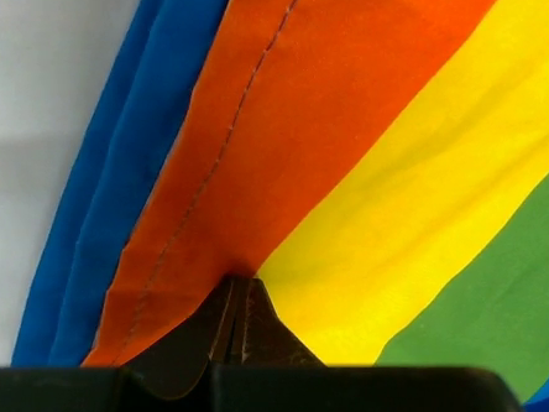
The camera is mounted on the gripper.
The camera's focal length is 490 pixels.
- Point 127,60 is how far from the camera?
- ~9 centimetres
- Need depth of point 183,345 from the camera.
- ~9 centimetres
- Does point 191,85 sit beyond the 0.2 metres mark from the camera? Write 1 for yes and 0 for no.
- 0
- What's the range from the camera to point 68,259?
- ~12 centimetres
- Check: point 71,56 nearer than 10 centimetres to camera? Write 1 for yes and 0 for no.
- 1
